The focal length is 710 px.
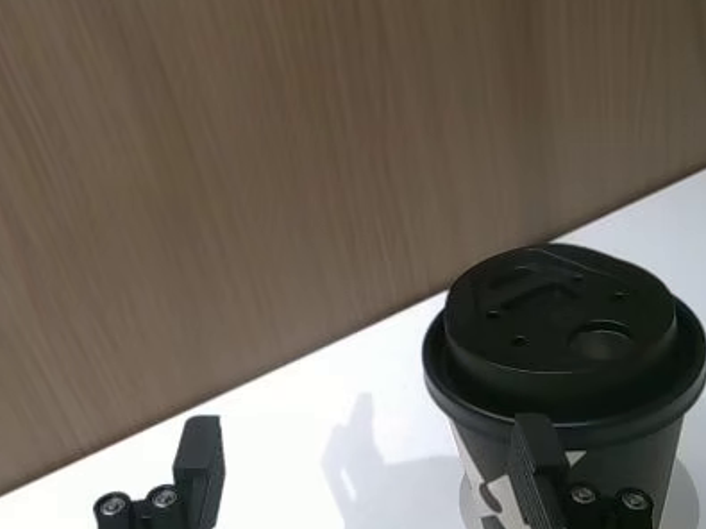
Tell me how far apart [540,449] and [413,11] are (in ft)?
0.927

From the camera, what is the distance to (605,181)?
0.494 meters

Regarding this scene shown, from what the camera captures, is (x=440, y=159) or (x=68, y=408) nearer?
(x=68, y=408)

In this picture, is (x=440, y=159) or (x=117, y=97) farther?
(x=440, y=159)

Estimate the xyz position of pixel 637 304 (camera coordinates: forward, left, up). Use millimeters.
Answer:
(217, -88, -13)

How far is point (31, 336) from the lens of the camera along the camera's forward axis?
343 millimetres

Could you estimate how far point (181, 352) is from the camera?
38.5 cm

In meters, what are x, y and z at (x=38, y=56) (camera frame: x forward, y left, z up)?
(0.304, 0.136, 0.090)

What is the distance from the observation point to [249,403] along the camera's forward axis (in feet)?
1.277

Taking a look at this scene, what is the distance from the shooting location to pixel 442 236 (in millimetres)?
443

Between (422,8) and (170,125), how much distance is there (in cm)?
14.9

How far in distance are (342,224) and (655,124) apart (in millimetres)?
248

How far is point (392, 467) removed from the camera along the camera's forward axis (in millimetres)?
325

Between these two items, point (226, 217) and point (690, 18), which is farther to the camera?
point (690, 18)

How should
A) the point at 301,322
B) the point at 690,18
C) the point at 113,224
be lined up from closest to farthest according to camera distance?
the point at 113,224, the point at 301,322, the point at 690,18

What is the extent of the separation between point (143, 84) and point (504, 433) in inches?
9.13

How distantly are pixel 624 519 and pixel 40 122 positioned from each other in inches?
11.19

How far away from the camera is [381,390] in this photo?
37.8 cm

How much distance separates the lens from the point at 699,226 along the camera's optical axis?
0.461 meters

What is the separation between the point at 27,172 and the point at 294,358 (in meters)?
0.182

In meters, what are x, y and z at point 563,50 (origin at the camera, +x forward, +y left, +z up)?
(0.436, -0.129, 0.130)

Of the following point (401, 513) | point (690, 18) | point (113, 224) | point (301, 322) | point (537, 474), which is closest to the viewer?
point (537, 474)

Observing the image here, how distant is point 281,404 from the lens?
0.383 metres
